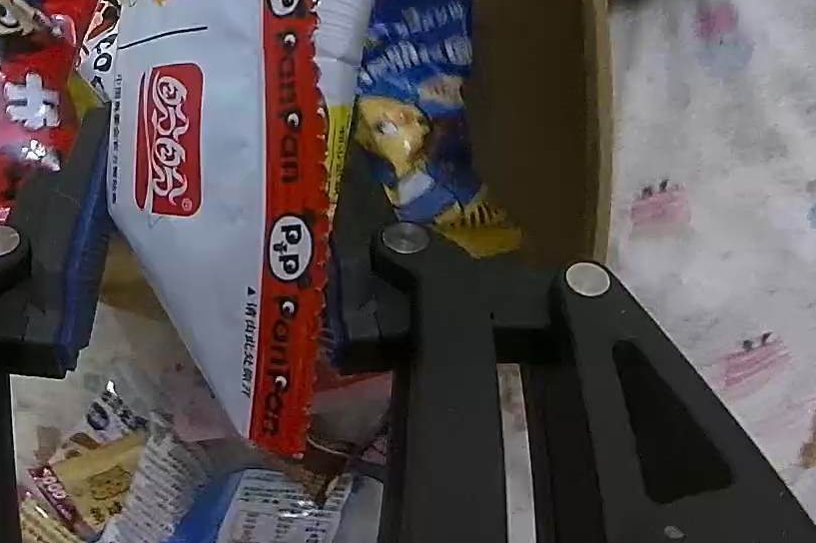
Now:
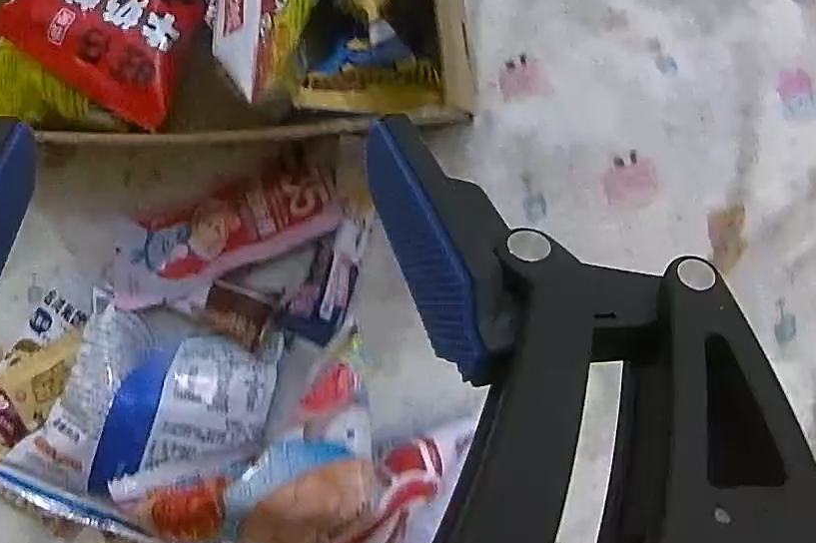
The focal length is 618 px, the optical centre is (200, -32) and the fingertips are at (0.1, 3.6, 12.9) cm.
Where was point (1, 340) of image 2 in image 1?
[59, 425]
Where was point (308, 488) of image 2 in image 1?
out of view
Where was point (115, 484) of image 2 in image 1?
out of view
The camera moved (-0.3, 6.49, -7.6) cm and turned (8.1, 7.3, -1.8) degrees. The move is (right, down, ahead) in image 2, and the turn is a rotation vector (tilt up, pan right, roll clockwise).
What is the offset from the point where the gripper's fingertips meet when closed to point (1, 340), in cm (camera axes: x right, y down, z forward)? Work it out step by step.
Match in image 1: (59, 425)
Lens distortion: too large to triangulate
Depth ≈ 28.4 cm
Right of the camera ≈ -11.0 cm
Down from the camera ≈ 20.6 cm
From the fingertips = (right, down, depth) - fingertips = (-11.0, 20.6, 28.4) - (0.1, 3.6, 12.9) = (-11.1, 17.0, 15.5) cm
Between the fingers? no
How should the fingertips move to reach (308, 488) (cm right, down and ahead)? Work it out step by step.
Match in image 1: out of view, so can't triangulate
Depth ≈ 13.1 cm
Right of the camera ≈ 3.2 cm
Down from the camera ≈ 15.3 cm
From the fingertips = (right, down, depth) - fingertips = (3.2, 15.3, 13.1) - (0.1, 3.6, 12.9) = (3.1, 11.7, 0.2) cm
Between the fingers? no
